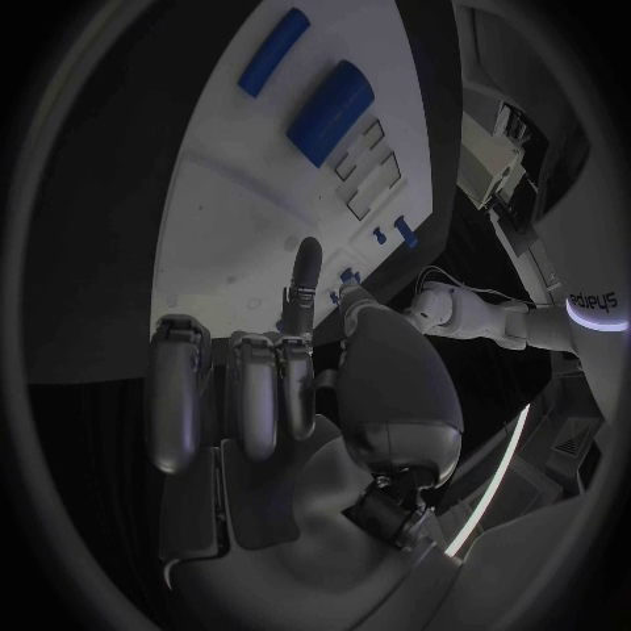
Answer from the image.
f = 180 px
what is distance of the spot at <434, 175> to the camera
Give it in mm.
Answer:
214 millimetres
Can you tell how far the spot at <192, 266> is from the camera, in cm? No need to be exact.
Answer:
14 centimetres
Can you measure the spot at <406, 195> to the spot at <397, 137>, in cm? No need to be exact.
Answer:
9 centimetres
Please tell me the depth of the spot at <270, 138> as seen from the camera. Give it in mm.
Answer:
106 millimetres
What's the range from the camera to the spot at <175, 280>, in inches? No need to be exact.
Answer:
5 inches
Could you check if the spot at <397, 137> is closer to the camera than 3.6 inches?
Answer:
no
